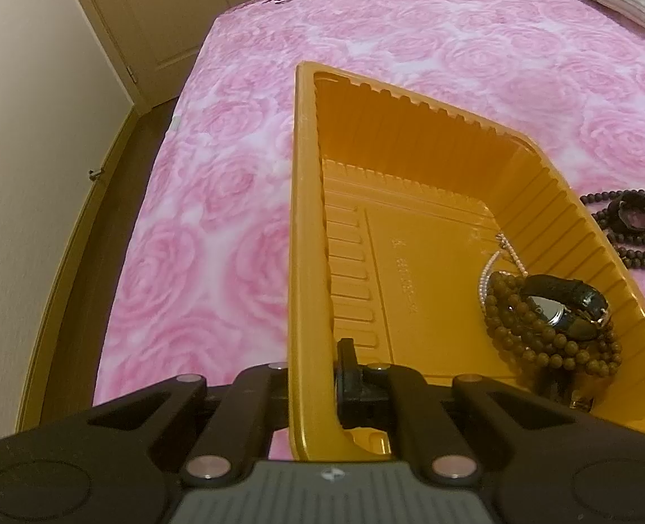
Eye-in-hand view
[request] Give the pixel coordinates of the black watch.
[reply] x=564, y=302
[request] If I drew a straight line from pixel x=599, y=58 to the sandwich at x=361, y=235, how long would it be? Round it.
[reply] sandwich not visible
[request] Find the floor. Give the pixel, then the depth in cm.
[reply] x=101, y=263, 142 centimeters
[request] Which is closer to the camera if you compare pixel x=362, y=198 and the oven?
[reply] no oven in this image
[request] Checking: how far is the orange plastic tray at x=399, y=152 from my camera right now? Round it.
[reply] 30 centimeters
